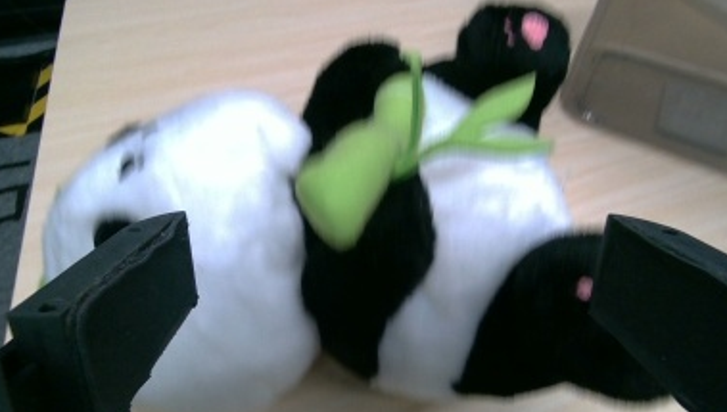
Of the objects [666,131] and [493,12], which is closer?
[493,12]

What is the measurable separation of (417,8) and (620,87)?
21.6 centimetres

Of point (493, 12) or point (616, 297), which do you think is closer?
point (616, 297)

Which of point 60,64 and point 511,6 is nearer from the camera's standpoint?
point 511,6

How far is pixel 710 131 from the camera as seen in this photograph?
273 millimetres

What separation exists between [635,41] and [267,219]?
0.263 meters

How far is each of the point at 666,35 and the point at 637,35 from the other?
1.5 centimetres

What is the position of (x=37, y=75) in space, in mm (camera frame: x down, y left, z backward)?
(-407, 1018, -1258)

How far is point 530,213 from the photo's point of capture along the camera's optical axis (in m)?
0.140

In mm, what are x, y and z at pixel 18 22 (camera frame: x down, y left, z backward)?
(-557, 1044, -1219)

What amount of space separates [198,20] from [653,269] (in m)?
0.418

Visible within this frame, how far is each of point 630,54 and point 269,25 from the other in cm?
29.3

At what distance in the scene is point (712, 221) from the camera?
0.885 ft

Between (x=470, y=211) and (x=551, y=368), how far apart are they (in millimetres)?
53

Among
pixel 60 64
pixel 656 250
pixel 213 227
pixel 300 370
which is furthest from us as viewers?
pixel 60 64

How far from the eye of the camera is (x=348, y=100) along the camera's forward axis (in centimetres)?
16.4

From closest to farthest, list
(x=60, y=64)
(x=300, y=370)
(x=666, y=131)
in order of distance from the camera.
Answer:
1. (x=300, y=370)
2. (x=666, y=131)
3. (x=60, y=64)

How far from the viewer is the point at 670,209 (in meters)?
0.274

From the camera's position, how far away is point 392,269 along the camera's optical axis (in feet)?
0.429

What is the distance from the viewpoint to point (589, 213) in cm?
26.8

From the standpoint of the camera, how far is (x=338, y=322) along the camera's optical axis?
14.2 cm

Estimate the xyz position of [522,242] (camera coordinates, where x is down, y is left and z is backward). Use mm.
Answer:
(12, -52, -136)

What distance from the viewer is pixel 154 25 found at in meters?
0.378
